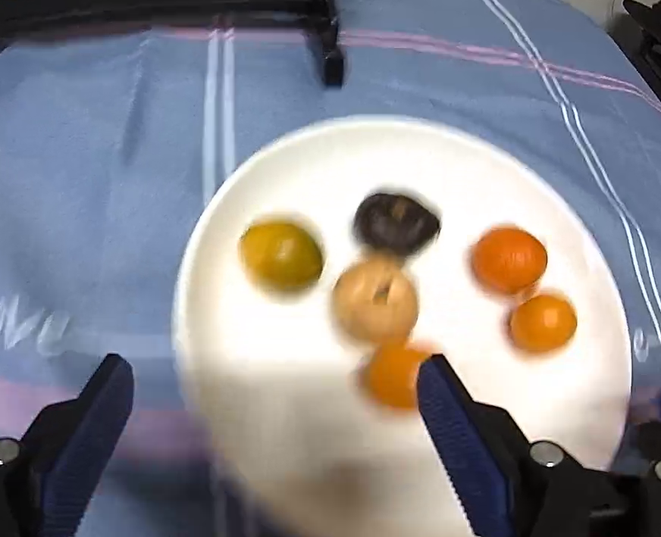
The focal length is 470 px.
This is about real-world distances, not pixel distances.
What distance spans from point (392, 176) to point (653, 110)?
0.391 metres

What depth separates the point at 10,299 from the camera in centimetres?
20.3

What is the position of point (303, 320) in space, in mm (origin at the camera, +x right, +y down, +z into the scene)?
(-13, 26, 234)

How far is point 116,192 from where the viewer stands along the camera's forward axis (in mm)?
253

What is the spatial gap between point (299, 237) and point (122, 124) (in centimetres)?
16.0

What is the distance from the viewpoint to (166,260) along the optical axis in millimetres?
240

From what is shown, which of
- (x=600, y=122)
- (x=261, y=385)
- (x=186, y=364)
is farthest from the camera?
(x=600, y=122)

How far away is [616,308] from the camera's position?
0.250m

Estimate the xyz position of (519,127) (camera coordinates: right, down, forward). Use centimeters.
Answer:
(15.9, -11.3, 35.1)

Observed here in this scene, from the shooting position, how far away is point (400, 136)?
28.5cm

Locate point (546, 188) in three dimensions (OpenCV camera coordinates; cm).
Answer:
(14.5, -5.0, 28.3)

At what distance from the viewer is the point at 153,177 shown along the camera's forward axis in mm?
263

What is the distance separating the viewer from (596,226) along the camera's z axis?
0.311 meters

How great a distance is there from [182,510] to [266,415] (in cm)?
6.0

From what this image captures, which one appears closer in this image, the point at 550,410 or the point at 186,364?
the point at 186,364

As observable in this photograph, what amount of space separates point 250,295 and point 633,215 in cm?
31.3

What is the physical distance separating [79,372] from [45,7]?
0.299 meters

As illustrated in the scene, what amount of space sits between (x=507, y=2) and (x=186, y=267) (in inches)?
19.49

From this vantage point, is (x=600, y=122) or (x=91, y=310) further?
(x=600, y=122)

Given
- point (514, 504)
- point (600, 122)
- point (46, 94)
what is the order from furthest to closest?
point (600, 122)
point (46, 94)
point (514, 504)

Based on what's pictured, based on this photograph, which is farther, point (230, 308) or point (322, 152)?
point (322, 152)

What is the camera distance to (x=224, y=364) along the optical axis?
8.07 inches

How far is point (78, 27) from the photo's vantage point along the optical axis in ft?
1.080
